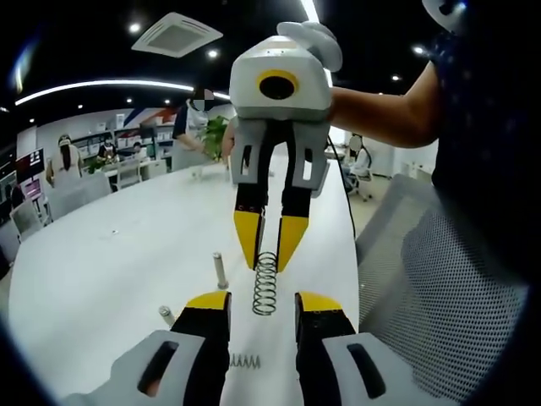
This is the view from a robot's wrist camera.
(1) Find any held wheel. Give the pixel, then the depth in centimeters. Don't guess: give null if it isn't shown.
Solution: null
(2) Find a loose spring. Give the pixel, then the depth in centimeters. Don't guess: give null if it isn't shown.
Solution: (x=246, y=361), 13.2 centimeters
